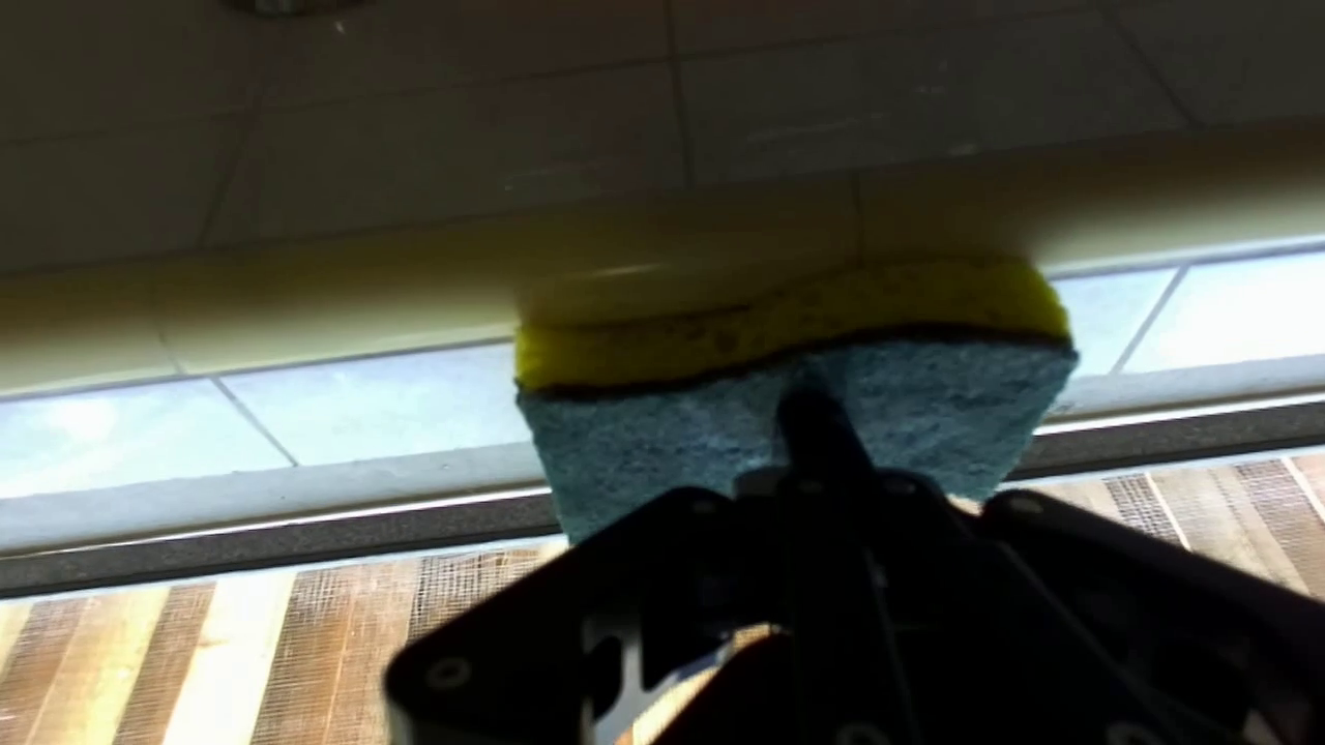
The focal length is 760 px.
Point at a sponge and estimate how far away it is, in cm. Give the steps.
Location: (932, 339)
Edge pixels: (529, 423), (1074, 367)
Apparent span = √((1074 - 529)² + (423 - 367)²) = 548 px
Real span ≈ 11.3 cm
Distance from the camera = focal length × real span / apparent span = 760 × 11.3 / 548 = 15.7 cm
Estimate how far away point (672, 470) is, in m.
0.176
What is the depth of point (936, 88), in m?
0.177
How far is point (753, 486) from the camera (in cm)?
13.8
